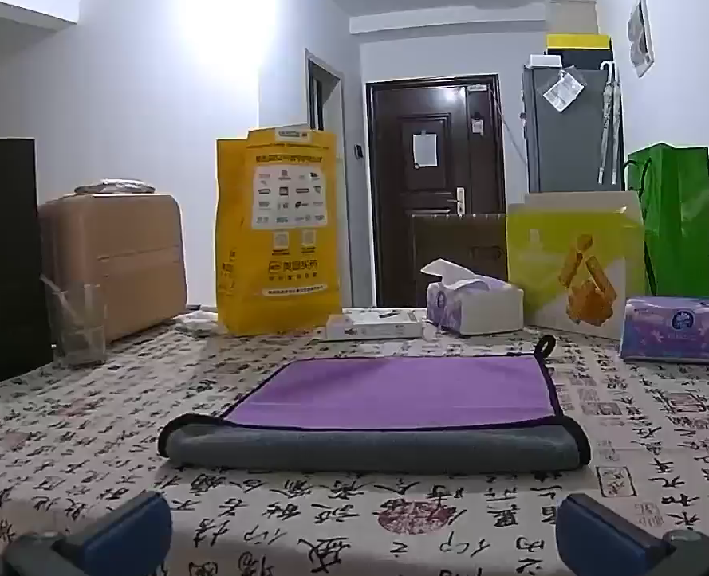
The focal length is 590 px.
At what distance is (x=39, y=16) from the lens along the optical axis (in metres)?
3.119

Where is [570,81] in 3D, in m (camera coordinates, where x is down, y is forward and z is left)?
(-1.209, 3.098, -1.216)

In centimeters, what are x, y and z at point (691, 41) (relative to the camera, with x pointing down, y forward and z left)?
(-82.5, 155.8, -105.9)

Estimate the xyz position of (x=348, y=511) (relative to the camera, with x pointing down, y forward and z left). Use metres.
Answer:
(0.127, 0.320, 0.004)

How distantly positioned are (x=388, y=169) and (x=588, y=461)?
4.956 metres

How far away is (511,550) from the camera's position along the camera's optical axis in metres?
0.265

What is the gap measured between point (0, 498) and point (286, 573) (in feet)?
0.733

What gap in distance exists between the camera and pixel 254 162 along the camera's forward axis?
834mm

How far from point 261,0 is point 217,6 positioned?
25.5cm

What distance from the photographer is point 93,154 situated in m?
3.393

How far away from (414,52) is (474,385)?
4922 millimetres

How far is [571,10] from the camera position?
11.727 feet

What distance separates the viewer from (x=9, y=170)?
2.230ft

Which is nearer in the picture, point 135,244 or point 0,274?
point 0,274

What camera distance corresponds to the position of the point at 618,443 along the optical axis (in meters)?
0.388

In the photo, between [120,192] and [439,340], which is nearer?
[439,340]

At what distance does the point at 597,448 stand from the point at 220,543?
0.262 m

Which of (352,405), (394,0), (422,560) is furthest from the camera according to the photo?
(394,0)

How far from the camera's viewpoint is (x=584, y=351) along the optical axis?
66.6 centimetres

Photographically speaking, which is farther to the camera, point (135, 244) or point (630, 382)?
point (135, 244)

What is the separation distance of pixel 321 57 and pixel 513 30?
1736 mm

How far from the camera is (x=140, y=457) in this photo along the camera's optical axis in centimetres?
41.1

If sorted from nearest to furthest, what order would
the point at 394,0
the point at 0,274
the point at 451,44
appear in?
the point at 0,274 < the point at 394,0 < the point at 451,44
